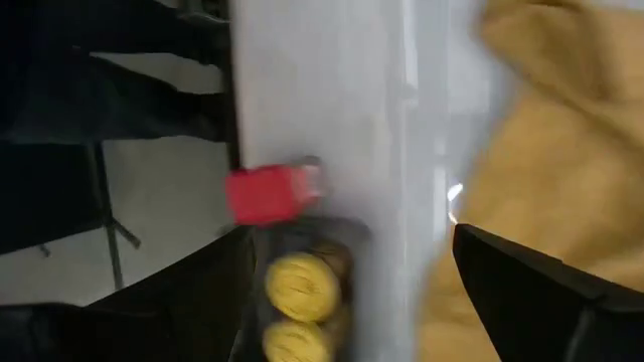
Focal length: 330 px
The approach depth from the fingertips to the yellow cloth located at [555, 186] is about 14.9 centimetres.
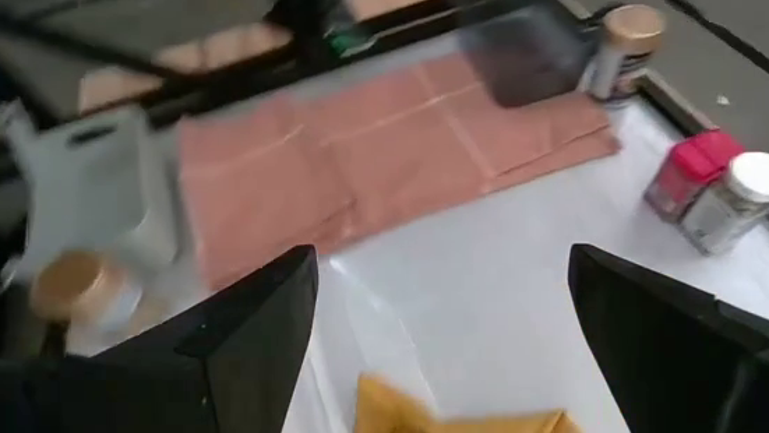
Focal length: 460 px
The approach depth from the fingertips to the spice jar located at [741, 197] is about 26.3 centimetres.
